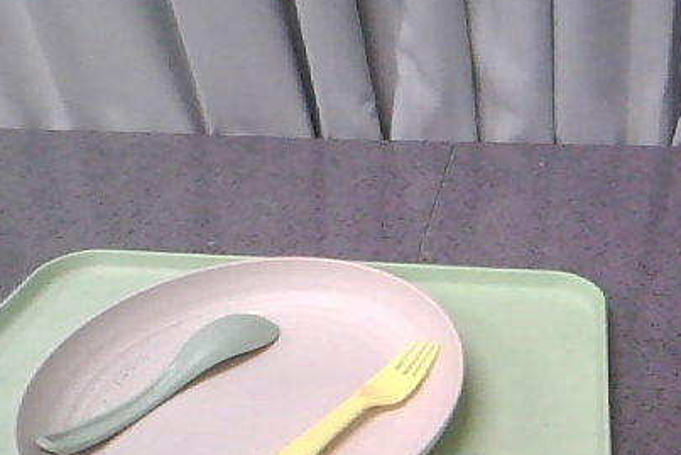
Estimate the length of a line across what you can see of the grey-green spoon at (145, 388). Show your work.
Real size ≈ 13.7 cm
Edges: (42, 449), (265, 318)
Size in the image = sqrt((265 - 42)^2 + (449 - 318)^2) = 259 px
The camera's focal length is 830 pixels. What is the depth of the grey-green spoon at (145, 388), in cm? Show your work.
Depth = focal length * real size / size in the image = 830 * 13.7 / 259 = 43.9 cm
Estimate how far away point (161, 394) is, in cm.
44.4
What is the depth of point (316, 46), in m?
0.719
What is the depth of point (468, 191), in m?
0.660
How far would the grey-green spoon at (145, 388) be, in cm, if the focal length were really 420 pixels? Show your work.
Depth = focal length * real size / size in the image = 420 * 13.7 / 259 = 22.2 cm
